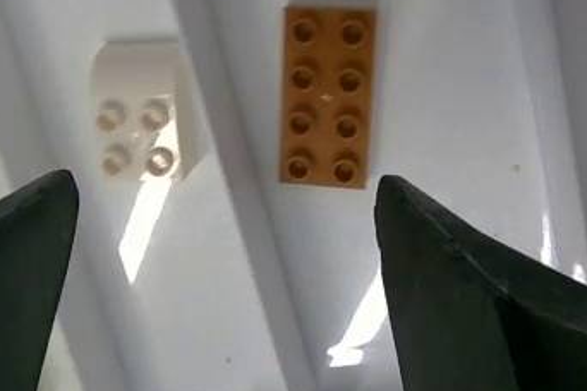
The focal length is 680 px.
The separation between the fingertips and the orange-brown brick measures 9.1 centimetres.
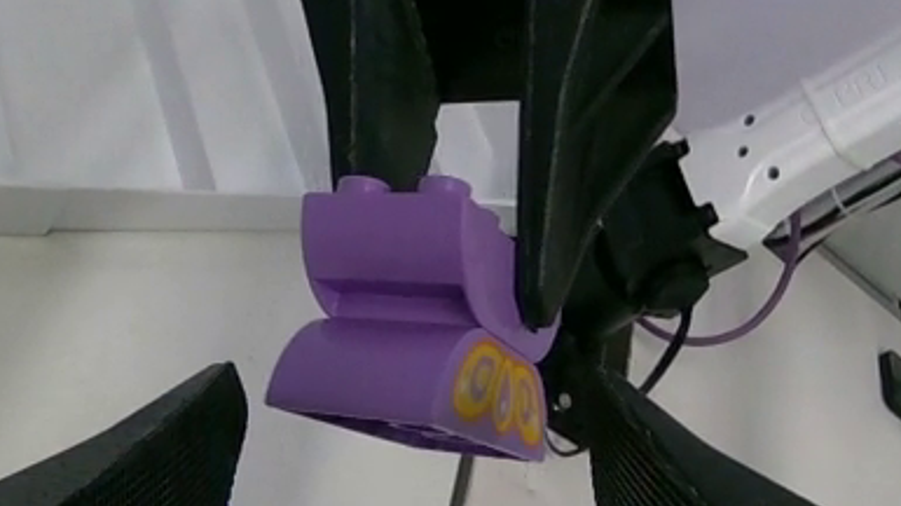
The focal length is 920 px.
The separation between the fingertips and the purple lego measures 0.7 centimetres.
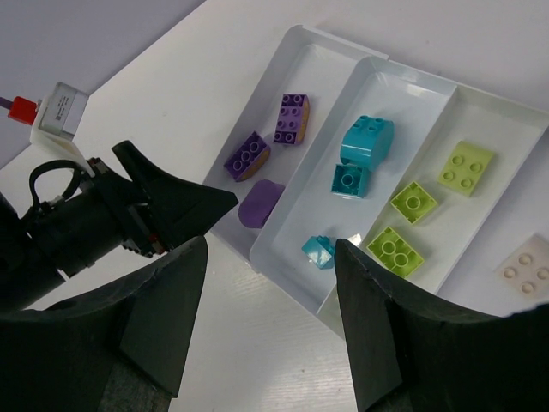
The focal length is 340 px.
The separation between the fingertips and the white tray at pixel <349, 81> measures 26.9 centimetres.
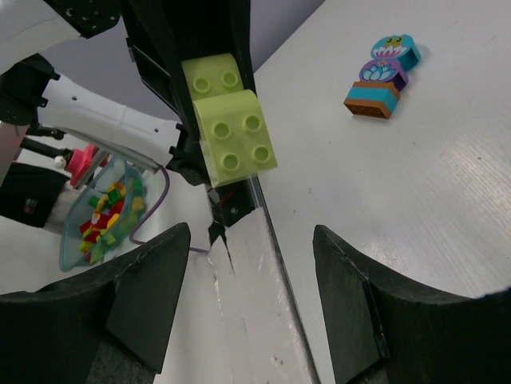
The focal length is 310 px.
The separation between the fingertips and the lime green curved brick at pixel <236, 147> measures 4.0 centimetres.
